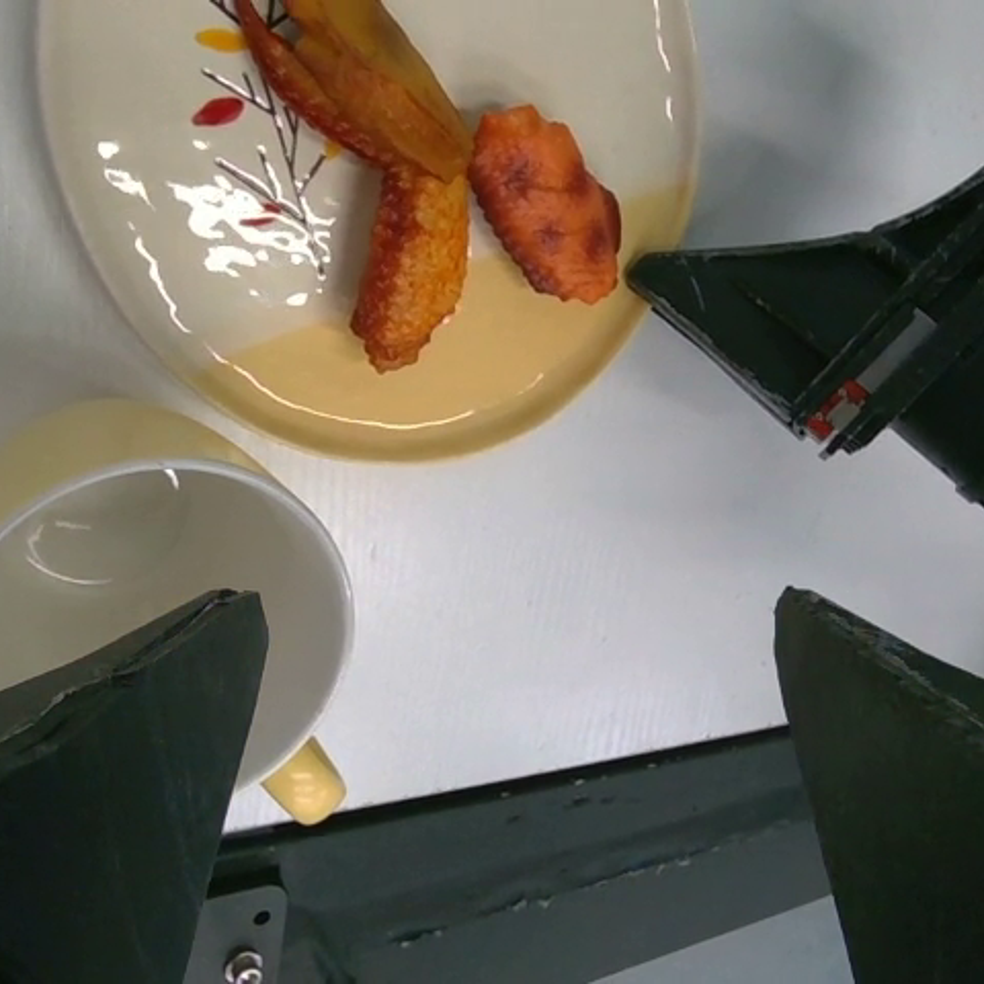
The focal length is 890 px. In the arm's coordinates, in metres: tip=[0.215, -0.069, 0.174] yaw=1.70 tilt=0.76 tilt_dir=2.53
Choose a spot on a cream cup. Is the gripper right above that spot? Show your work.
Cream cup: at (117, 554)
Where the gripper would land: (254, 437)
Offset right in the image: about -0.041 m
Offset up in the image: about -0.032 m
Image right, in the arm's axes = (cos(yaw), sin(yaw)) = (cos(1.70), sin(1.70)) = (-0.129, 0.992)
Image up, in the arm's axes = (-sin(yaw), cos(yaw)) = (-0.992, -0.129)
Move = offset right * image right + offset up * image up = -0.041 * (-0.129, 0.992) + (-0.032) * (-0.992, -0.129) = (0.037, -0.037) m
Target = tip + move = (0.215, -0.069) + (0.037, -0.037) = (0.252, -0.106) m
Distance to move = sqrt(0.037^2 + (-0.037)^2) = 0.052 m
Lined up (within 0.02 m)? 0.052 >= 0.02, so no
